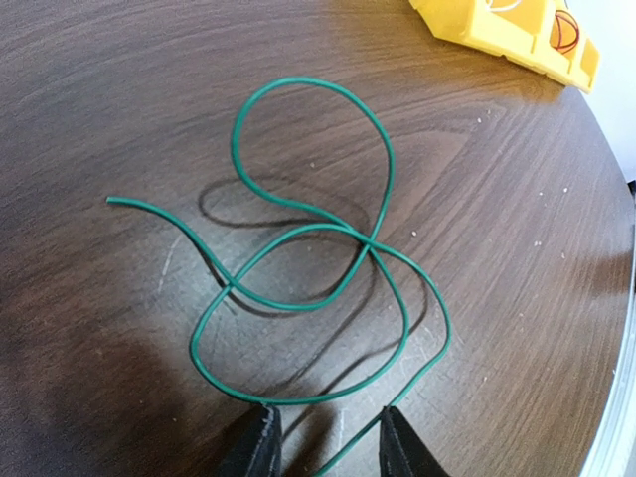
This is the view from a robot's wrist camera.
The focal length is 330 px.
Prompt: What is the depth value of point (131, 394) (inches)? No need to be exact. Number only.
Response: 3

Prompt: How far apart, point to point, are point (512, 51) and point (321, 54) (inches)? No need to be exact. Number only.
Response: 7

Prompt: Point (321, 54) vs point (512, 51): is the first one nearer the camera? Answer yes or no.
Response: yes

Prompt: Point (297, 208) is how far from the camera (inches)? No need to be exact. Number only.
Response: 5

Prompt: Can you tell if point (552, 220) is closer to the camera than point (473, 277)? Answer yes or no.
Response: no

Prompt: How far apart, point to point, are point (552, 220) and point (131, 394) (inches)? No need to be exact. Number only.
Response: 11

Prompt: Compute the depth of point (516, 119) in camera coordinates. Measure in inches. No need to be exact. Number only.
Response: 9

